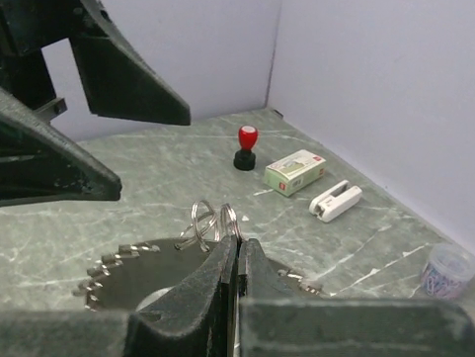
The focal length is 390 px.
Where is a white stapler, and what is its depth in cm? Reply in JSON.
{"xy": [342, 196], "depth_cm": 64.3}
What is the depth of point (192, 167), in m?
0.704
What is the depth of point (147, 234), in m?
0.555
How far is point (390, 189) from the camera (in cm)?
73.4
